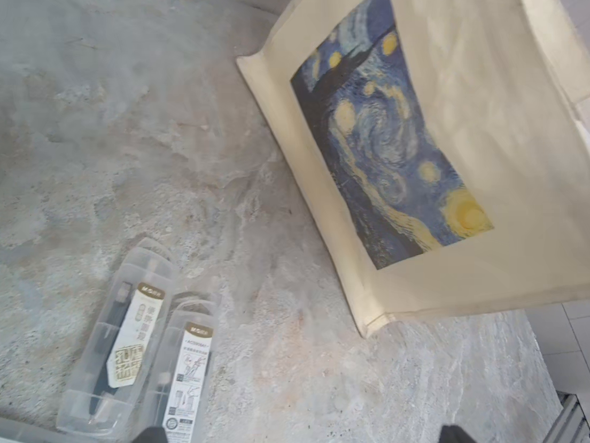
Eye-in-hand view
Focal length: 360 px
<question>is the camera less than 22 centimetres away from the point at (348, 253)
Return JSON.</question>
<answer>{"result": false}</answer>
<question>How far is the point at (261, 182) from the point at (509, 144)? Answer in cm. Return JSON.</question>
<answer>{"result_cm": 24.7}</answer>
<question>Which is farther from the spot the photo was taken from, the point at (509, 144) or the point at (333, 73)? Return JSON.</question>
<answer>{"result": "point at (333, 73)"}</answer>
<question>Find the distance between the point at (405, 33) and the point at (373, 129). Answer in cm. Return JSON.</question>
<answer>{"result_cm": 7.8}</answer>
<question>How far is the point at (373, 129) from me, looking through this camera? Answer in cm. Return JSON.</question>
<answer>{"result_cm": 33.7}</answer>
